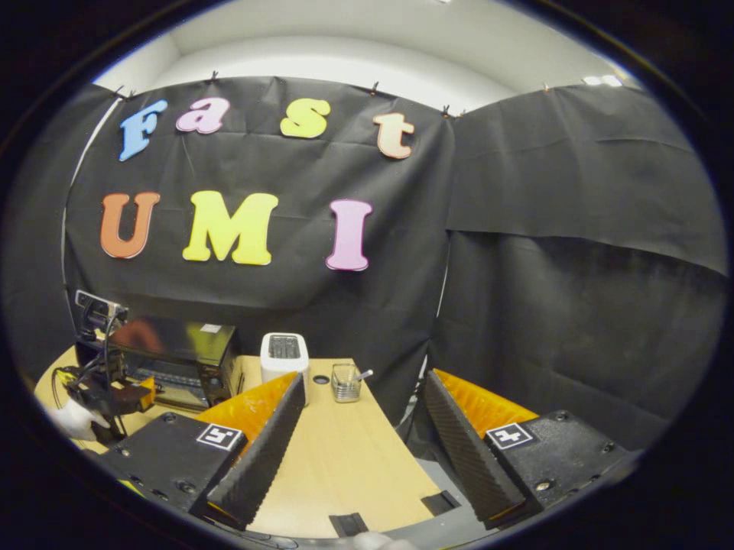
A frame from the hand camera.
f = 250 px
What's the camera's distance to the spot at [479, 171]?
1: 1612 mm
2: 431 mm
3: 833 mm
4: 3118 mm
3
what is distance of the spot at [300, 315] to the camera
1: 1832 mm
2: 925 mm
2
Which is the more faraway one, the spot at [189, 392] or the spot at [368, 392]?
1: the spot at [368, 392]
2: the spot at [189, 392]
1
